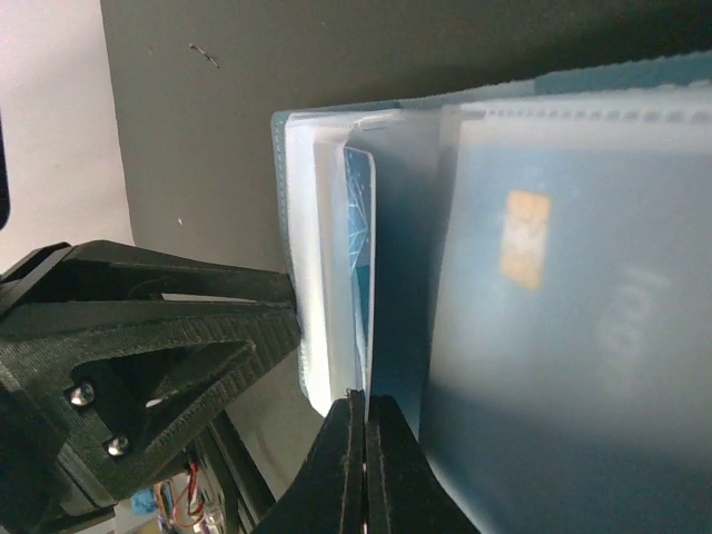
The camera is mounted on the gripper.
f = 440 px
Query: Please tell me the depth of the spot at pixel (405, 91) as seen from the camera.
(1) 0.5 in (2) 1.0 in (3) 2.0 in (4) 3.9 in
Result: (4)
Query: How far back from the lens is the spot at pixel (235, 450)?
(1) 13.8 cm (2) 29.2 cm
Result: (2)
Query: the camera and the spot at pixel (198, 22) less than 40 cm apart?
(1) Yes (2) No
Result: (1)
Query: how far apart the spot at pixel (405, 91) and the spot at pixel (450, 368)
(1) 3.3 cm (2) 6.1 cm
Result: (2)
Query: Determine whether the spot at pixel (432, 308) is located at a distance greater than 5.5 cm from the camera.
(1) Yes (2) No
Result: (1)
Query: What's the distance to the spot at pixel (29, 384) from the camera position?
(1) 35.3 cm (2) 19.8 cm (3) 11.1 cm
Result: (3)
